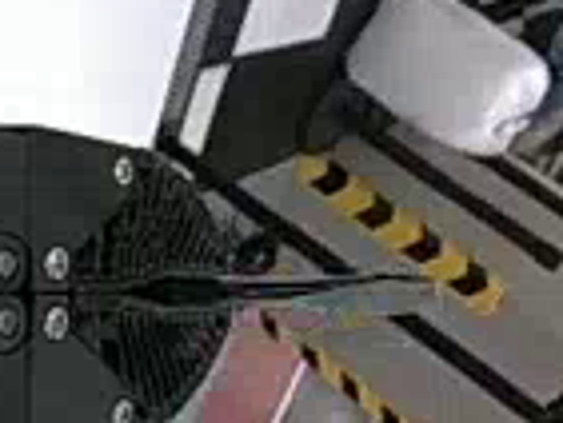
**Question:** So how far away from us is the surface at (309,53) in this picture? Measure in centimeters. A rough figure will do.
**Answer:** 253 centimeters

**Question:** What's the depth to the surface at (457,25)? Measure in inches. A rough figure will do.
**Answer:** 102 inches

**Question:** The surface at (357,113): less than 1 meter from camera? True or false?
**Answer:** false

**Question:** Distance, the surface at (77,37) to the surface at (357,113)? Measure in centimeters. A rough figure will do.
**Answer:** 233 centimeters

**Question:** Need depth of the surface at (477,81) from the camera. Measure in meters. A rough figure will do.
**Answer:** 2.51 meters

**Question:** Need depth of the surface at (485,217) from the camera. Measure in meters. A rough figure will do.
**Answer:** 2.60 meters

